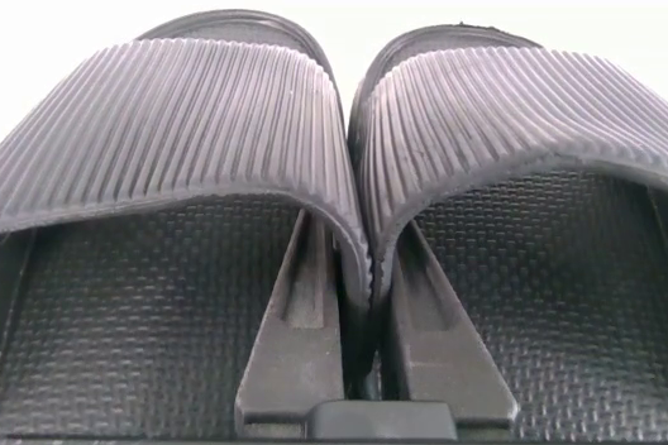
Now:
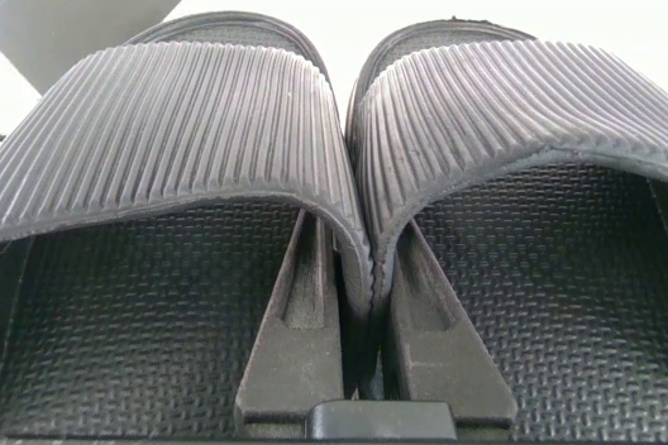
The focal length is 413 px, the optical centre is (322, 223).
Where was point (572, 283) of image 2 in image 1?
moved
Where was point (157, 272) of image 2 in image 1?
moved
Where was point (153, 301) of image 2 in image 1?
moved
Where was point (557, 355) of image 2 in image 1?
moved
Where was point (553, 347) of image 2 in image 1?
moved
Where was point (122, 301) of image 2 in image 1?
moved
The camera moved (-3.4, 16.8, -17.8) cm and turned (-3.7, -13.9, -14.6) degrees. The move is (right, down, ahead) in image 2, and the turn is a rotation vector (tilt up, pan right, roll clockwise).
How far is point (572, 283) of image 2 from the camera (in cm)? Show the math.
Same point in image 1: it moved, so can't triangulate
Depth by eye ~ 12.1 cm
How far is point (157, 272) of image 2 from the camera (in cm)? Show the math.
Same point in image 1: it moved, so can't triangulate
Depth by eye ~ 12.0 cm
